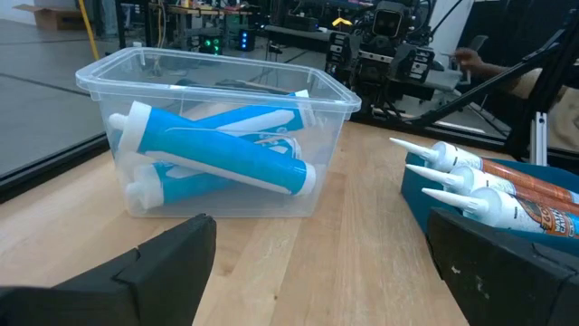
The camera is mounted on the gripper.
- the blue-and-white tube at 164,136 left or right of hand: left
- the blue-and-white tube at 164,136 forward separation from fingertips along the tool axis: 15.7 cm
